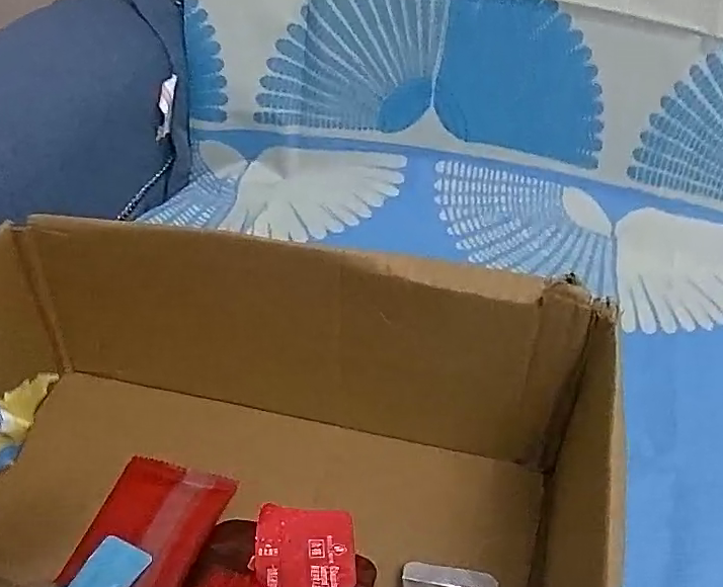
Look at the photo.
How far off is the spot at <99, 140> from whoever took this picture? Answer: 0.514m
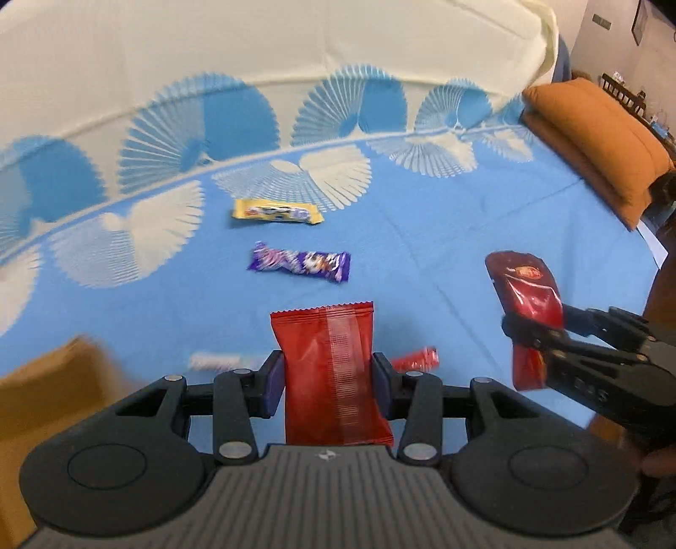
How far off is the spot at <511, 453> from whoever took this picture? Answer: 0.053m
